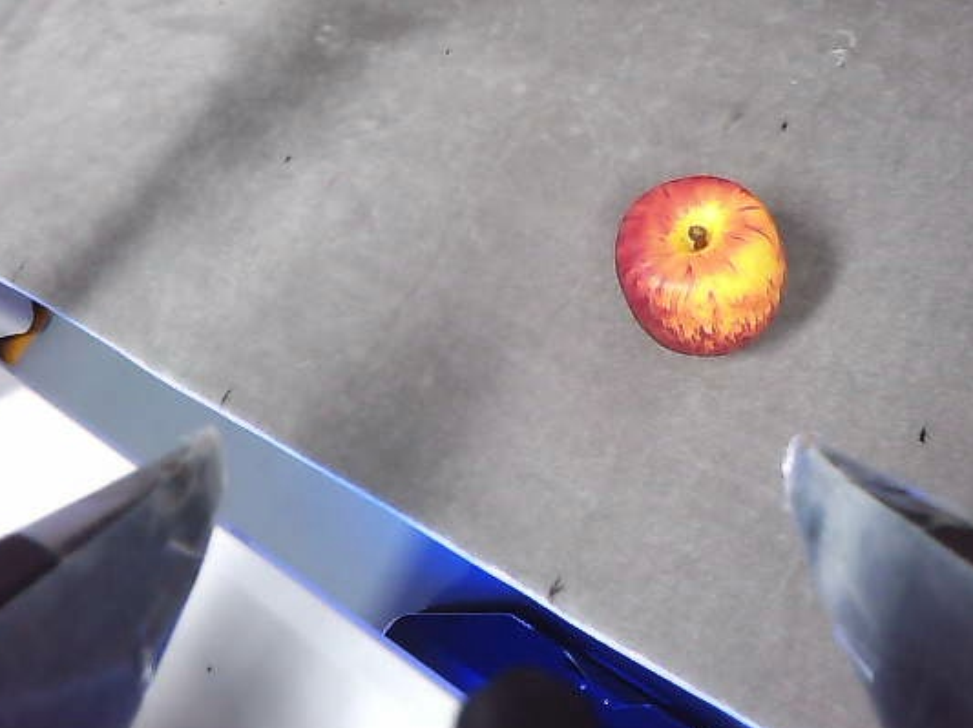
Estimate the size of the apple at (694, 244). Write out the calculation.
Physical span ≈ 7.5 cm
Opposite edges: (673, 181), (730, 351)
Span in the image = √((730 − 673)² + (351 − 181)²) = 179 px
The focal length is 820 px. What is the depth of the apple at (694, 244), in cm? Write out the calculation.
Distance = focal length × physical span ÷ span in the image = 820 × 7.5 ÷ 179 = 34.4 cm
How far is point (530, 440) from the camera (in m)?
0.388
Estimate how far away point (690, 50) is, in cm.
45.3
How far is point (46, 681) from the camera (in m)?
0.088
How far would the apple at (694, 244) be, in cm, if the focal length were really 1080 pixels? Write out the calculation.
Distance = focal length × physical span ÷ span in the image = 1080 × 7.5 ÷ 179 = 45.3 cm
